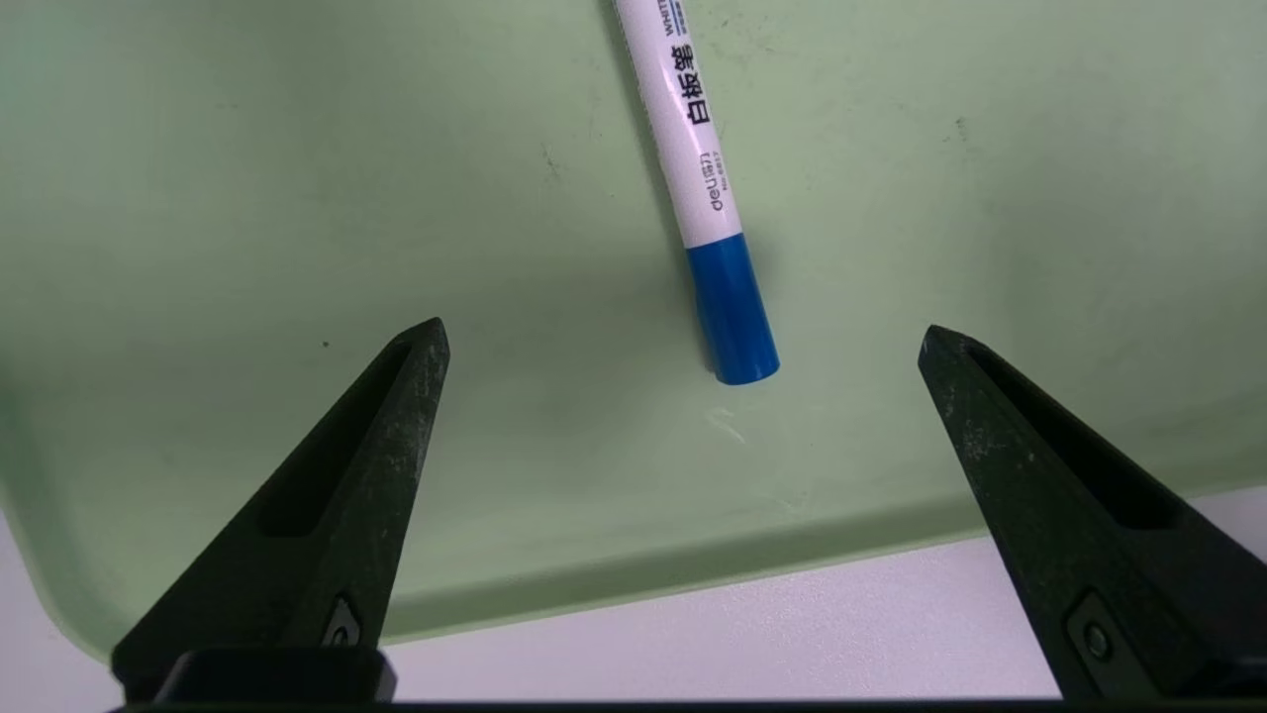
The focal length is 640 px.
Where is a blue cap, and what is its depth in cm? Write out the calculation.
Location: (730, 312)
Opposite edges: (711, 244), (750, 382)
Apparent size = √((750 - 711)² + (382 - 244)²) = 143 px
True size ≈ 3.8 cm
Distance = focal length · true size / apparent size = 640 · 3.8 / 143 = 17.0 cm
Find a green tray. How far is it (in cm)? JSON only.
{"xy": [298, 199], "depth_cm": 16.9}
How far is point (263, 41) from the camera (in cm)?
16.1
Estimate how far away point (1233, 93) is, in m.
0.176
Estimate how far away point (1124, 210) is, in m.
0.181
